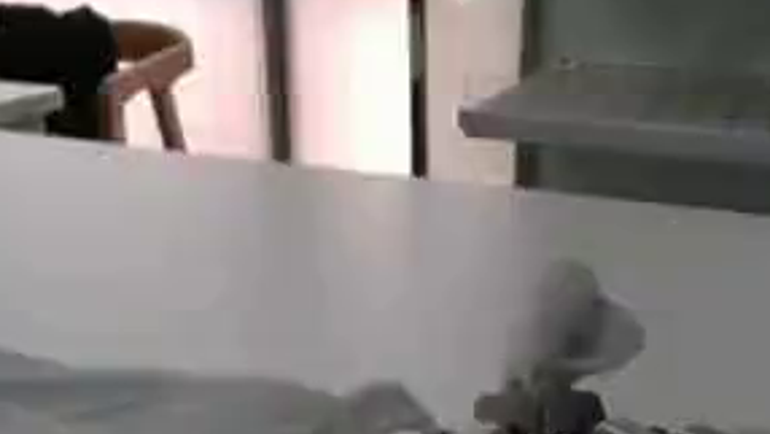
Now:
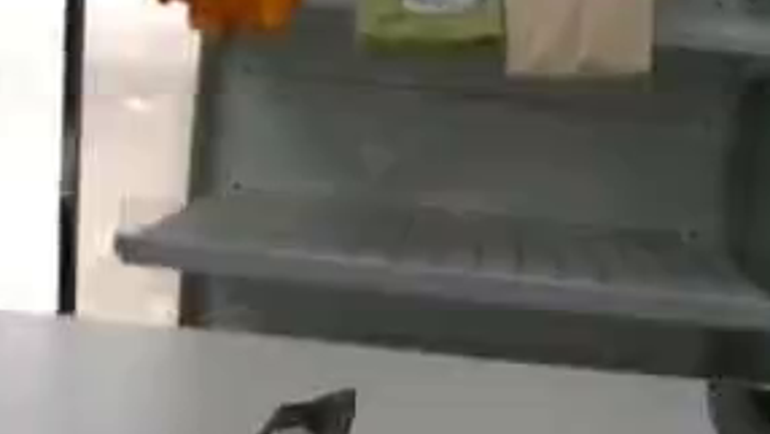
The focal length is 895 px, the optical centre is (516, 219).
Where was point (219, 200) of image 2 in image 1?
[550, 73]
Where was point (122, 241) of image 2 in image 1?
[464, 114]
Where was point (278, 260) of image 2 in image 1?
[611, 130]
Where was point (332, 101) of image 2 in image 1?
out of view
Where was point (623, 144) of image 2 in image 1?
out of view
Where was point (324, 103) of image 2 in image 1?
out of view
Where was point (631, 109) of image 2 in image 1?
out of view
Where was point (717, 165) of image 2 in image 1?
out of view
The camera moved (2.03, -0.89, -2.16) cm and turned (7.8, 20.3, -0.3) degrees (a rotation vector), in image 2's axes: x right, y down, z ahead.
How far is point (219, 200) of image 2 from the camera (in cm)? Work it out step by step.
In image 1: (550, 73)
Lens distortion: small
With the camera's turn undone = (550, 73) rotated by (-7.8, -20.3, 0.3) degrees = (225, 192)
Parallax in y = 192 - 200 = -8 px, too small to triangulate
Estimated depth ≈ 142.1 cm
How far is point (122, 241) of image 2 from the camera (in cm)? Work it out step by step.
In image 1: (464, 114)
Lens distortion: small
With the camera's turn undone = (464, 114) rotated by (-7.8, -20.3, 0.3) degrees = (126, 233)
Parallax in y = 233 - 241 = -8 px, too small to triangulate
Estimated depth ≈ 117.5 cm
